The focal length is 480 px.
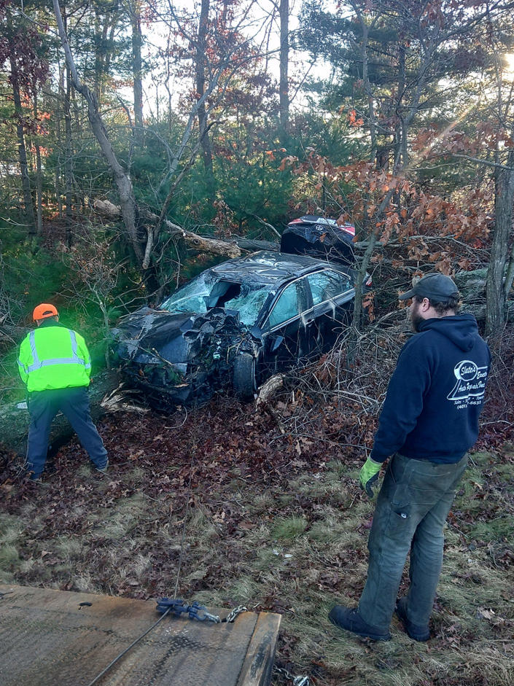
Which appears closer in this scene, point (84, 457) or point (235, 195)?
point (84, 457)

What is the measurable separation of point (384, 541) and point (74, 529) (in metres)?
2.78

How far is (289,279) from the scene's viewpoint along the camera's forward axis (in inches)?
269

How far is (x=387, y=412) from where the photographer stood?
104 inches

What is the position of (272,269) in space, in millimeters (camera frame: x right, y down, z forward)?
(226, -1094, 7190)

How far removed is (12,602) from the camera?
7.76 feet

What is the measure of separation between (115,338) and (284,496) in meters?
2.94

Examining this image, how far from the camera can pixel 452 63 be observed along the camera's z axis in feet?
36.8

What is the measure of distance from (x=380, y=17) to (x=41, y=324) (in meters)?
12.8

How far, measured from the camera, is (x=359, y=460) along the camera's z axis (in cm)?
518

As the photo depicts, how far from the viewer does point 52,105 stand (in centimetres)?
1254

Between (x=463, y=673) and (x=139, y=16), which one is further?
(x=139, y=16)

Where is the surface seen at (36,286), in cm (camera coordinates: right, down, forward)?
(-413, -107, 901)

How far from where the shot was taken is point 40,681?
184 cm

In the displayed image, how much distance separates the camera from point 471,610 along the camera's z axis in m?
3.25

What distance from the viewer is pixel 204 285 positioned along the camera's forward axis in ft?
23.3

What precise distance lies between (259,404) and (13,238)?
7067 mm

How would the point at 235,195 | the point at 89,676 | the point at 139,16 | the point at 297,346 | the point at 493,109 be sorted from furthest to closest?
the point at 139,16, the point at 235,195, the point at 493,109, the point at 297,346, the point at 89,676

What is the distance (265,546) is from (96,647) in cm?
208

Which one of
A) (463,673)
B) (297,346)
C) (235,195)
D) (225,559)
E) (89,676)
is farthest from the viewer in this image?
(235,195)

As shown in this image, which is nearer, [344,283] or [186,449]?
[186,449]

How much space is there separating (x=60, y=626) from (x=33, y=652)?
18cm

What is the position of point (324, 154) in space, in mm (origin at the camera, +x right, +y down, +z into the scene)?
(1631, -4547, 11666)
